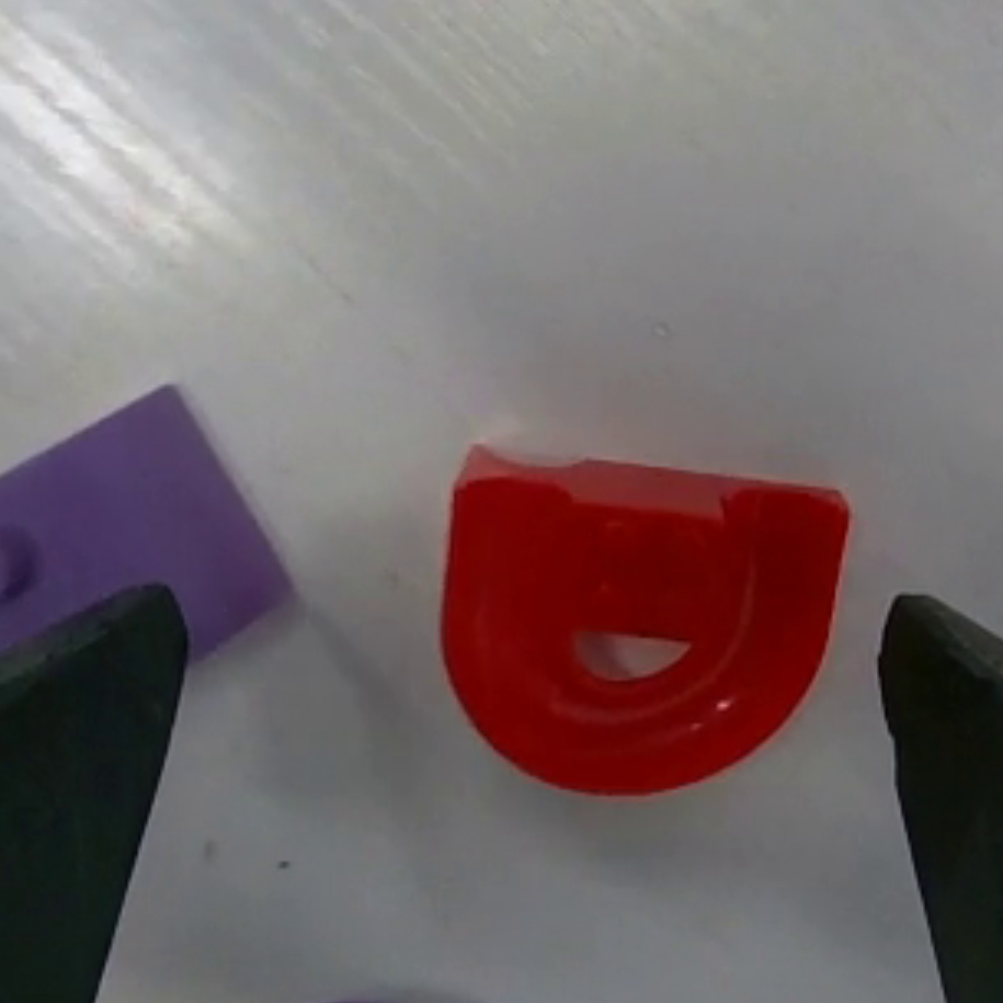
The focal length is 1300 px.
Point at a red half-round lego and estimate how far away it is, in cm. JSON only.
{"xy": [646, 616], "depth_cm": 15.5}
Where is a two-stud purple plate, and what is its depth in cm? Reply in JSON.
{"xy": [31, 573], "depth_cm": 15.3}
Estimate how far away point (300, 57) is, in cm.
15.4
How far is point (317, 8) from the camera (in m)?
0.152
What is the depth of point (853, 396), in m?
0.161
